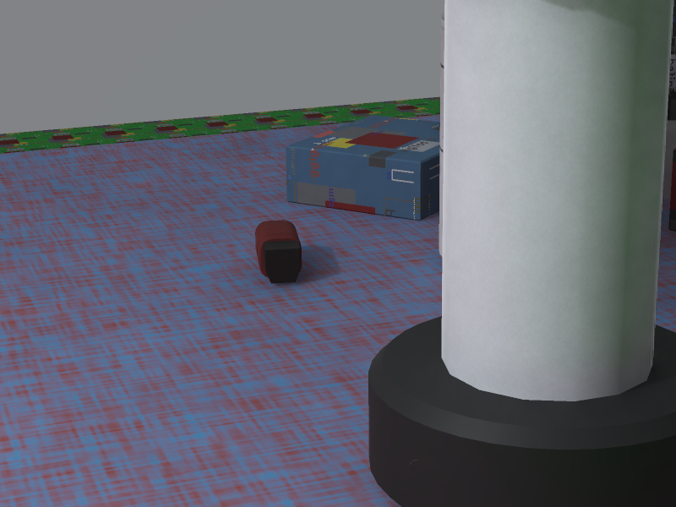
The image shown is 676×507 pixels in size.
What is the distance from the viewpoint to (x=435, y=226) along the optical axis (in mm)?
652

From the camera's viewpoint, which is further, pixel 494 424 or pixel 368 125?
pixel 368 125

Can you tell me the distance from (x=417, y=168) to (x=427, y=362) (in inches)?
10.64

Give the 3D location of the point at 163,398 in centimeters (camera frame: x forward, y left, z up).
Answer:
(46.0, 5.8, -4.8)

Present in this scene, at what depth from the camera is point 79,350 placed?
1.653ft

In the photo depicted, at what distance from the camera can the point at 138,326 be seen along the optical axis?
20.74 inches

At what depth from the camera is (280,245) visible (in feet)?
1.869

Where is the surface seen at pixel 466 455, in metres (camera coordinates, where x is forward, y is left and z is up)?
(0.356, -0.033, -0.052)

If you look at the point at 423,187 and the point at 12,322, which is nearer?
the point at 12,322

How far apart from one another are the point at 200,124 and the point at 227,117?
152 millimetres

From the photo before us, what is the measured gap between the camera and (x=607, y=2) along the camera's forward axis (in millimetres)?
336

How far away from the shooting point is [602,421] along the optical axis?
1.160ft

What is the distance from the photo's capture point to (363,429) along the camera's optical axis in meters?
0.434

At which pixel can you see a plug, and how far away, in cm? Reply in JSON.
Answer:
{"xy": [278, 251], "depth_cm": 56.5}

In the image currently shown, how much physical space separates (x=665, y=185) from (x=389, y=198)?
0.141 metres

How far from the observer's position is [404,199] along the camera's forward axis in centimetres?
66.2

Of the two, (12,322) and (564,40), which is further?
(12,322)

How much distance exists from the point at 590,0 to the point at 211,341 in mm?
226
